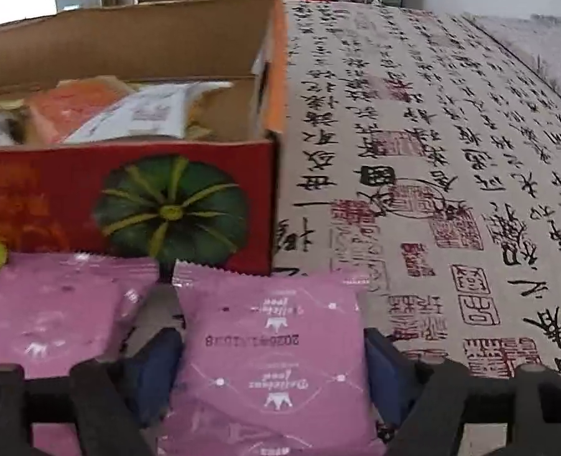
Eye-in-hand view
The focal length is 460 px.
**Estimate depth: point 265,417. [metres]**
0.113

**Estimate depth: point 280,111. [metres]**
0.163

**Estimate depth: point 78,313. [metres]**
0.154

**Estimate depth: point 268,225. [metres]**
0.171

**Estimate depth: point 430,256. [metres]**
0.210

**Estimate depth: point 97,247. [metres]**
0.178

